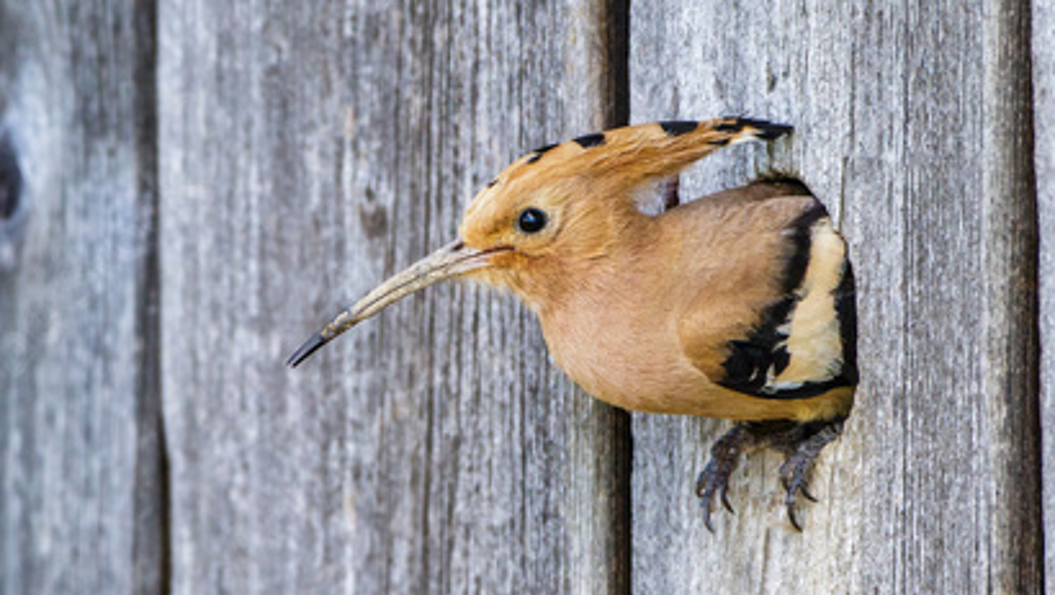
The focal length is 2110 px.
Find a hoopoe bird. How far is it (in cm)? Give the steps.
Location: (670, 289)
Opposite edges: (469, 207), (855, 372)
Apparent size = sqrt((855 - 469)^2 + (372 - 207)^2) = 420 px
Physical size ≈ 10.2 cm
Distance = focal length * physical size / apparent size = 2110 * 10.2 / 420 = 51.2 cm
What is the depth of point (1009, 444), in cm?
48.3
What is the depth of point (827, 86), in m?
0.50
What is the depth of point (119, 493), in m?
0.64
